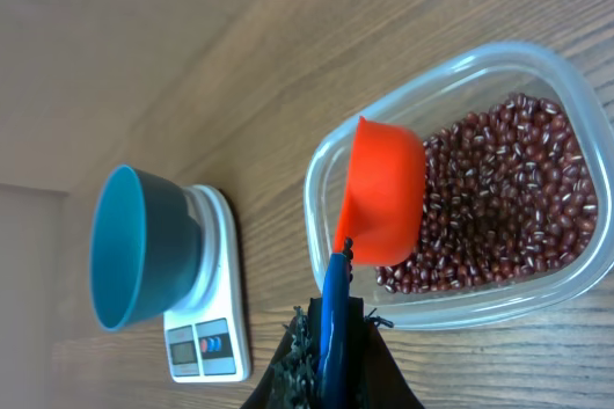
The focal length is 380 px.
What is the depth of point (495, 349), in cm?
22.2
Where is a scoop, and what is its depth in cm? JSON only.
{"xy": [386, 179], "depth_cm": 13.9}
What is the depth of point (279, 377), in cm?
6.4
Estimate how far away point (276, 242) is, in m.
0.373
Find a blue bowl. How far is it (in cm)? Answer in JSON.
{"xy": [146, 234], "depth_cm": 33.1}
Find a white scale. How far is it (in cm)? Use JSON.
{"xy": [203, 322], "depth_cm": 40.7}
